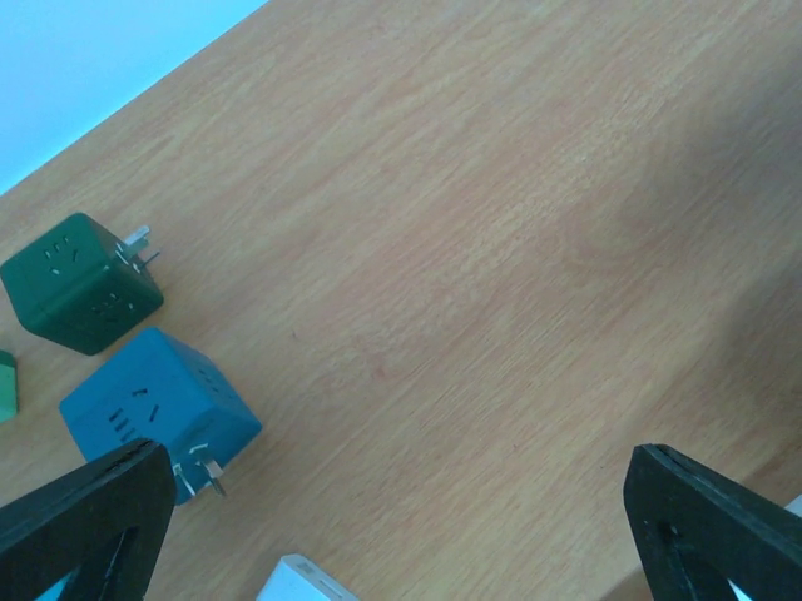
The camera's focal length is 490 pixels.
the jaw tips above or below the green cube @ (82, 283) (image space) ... below
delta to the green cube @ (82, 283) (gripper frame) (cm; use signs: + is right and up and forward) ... [-18, -4, 17]
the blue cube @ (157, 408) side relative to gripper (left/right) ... left
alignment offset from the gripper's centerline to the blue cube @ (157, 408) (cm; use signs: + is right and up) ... [-11, -7]
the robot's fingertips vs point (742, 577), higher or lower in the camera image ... higher
